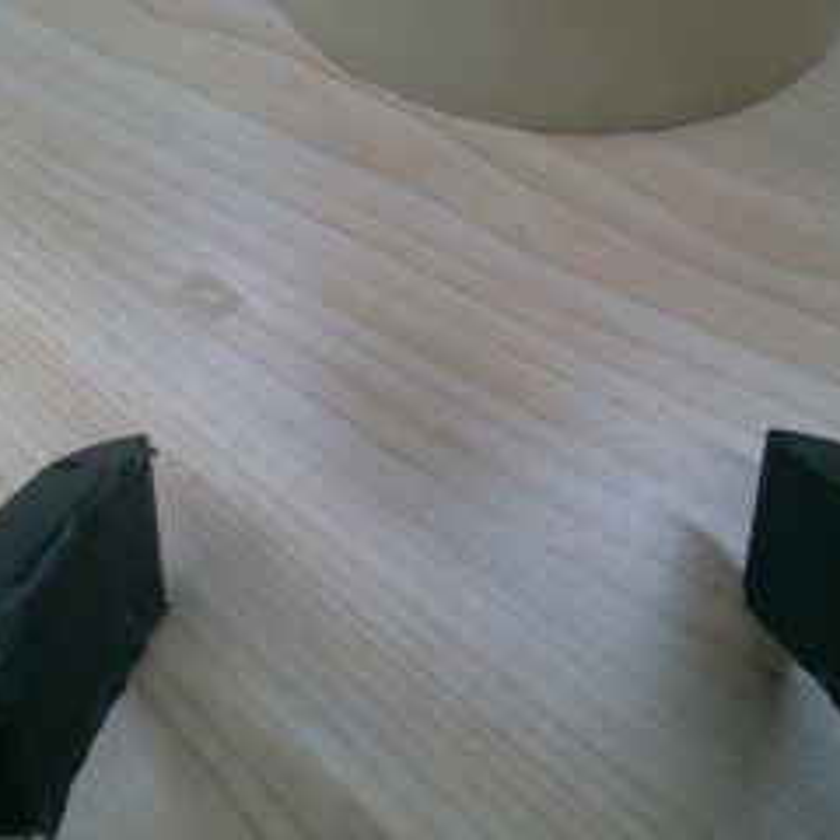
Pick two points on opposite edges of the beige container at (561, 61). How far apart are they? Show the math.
True span ≈ 9.4 cm
Edges: (337, 66), (813, 66)
Span in the image = 813 - 337 = 476 px
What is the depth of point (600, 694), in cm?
9.5
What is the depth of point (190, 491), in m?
0.11
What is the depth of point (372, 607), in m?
0.10
